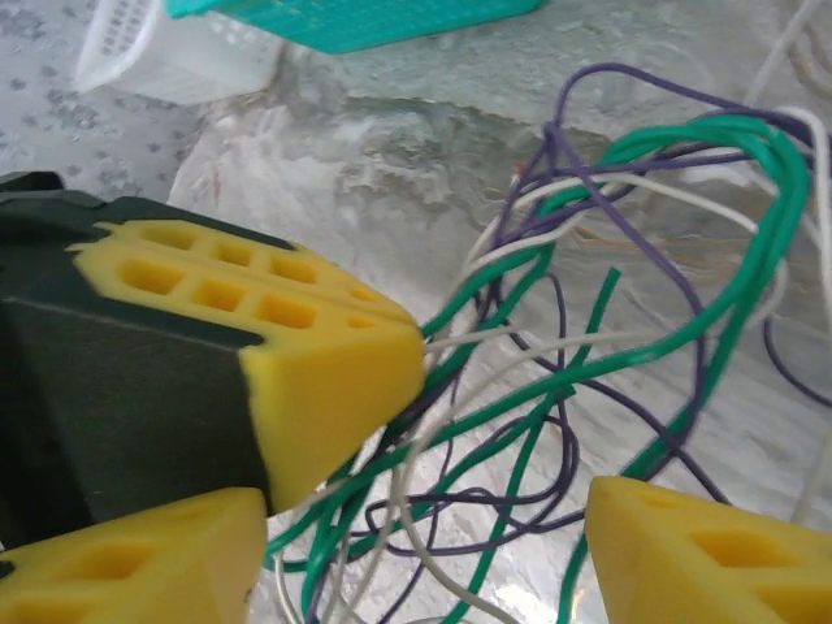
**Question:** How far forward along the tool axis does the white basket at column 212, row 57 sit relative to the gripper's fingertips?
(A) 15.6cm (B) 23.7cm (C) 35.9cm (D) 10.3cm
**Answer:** C

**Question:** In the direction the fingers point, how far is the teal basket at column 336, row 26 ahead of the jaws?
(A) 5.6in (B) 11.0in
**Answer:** B

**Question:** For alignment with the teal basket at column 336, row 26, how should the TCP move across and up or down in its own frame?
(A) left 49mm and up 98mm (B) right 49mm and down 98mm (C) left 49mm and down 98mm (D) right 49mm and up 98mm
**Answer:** A

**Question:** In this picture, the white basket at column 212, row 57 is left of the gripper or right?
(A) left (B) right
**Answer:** A

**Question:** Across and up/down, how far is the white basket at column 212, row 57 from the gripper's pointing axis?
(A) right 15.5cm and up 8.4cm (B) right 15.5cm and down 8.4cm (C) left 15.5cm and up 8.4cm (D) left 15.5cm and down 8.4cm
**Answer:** C

